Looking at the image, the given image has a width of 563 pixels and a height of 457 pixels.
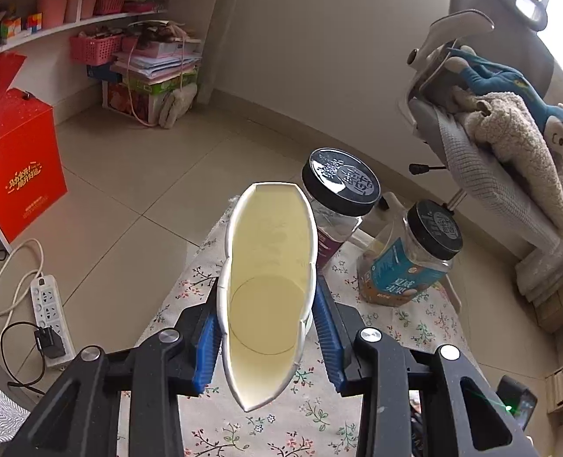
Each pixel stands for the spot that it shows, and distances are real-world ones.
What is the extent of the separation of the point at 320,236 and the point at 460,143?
341 mm

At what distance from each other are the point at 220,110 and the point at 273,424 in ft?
4.123

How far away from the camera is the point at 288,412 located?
0.255m

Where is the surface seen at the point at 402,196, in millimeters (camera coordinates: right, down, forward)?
(599, -154, 1229)

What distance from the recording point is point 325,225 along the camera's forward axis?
29.3 cm

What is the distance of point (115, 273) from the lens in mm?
539

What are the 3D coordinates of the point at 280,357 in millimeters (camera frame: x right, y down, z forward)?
(0, 48, 93)

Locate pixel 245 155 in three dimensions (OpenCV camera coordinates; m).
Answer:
(-0.138, -0.279, 0.998)

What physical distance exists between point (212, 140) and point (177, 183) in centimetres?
29.7

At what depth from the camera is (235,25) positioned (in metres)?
0.894

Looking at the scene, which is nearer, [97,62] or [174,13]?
[97,62]

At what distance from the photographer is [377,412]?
0.154 feet

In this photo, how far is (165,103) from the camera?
88.6 centimetres

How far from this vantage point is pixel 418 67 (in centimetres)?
56.5

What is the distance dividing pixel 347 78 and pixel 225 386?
1112mm

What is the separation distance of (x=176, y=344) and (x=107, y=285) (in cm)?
57.9

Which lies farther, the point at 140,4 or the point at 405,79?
the point at 405,79

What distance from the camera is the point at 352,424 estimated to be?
0.858 ft

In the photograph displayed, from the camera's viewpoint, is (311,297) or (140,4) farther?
(140,4)

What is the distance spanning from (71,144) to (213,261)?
84.5cm

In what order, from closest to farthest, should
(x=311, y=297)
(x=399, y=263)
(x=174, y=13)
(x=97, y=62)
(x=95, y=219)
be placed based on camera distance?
(x=311, y=297)
(x=399, y=263)
(x=95, y=219)
(x=97, y=62)
(x=174, y=13)

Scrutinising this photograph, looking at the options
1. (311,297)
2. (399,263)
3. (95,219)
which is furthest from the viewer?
(95,219)

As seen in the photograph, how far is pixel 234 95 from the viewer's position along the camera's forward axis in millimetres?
1132
